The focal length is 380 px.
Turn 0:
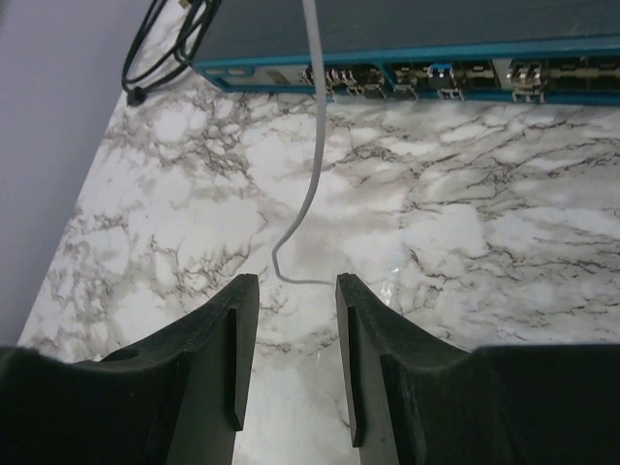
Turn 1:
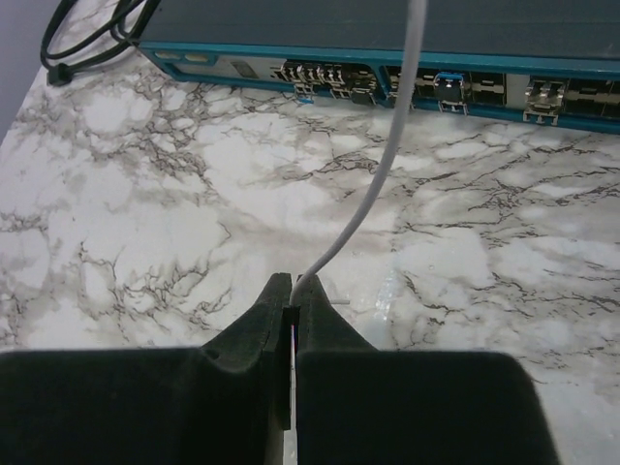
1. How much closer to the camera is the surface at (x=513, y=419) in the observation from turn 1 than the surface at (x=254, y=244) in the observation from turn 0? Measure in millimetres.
258
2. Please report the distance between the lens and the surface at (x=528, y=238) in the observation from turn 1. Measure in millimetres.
170
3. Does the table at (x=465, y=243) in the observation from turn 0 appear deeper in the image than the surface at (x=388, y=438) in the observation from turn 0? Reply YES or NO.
YES
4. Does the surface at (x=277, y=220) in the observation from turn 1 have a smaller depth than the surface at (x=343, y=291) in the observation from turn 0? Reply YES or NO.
NO
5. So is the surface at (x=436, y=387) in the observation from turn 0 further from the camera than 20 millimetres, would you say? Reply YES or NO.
YES
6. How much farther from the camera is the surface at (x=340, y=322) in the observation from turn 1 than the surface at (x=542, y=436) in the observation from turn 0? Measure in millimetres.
65
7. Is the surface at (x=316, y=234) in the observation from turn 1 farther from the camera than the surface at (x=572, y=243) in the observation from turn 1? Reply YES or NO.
YES
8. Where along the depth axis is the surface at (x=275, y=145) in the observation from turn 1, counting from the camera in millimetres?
257
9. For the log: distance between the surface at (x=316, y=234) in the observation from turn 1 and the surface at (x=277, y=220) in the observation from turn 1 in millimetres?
30
